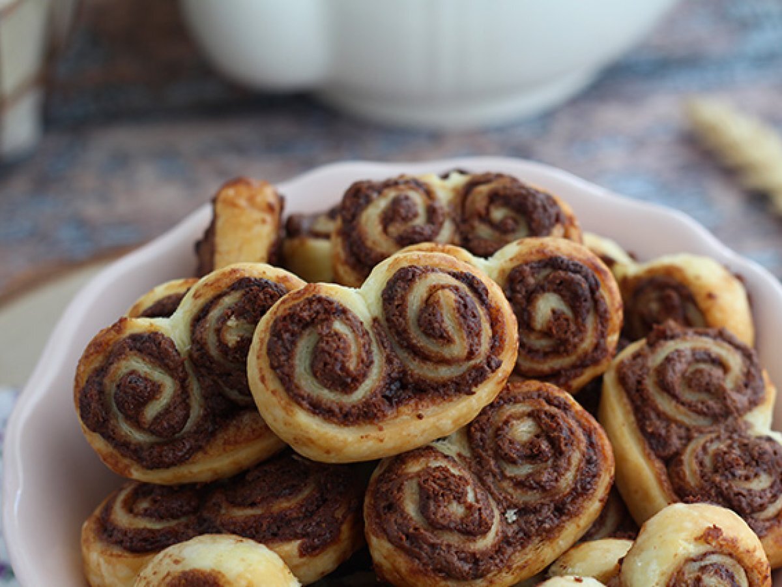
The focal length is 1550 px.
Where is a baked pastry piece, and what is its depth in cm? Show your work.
Position in the image: (383, 357)
Edges: (257, 400), (512, 316)
Span in pixels = sqrt((512 - 257)^2 + (400 - 316)^2) = 268 px
Actual span ≈ 5.8 cm
Distance from the camera = focal length * actual span / span in pixels = 1550 * 5.8 / 268 = 33.5 cm
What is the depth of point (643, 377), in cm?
36.8
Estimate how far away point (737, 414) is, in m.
0.36
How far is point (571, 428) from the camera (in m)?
0.35
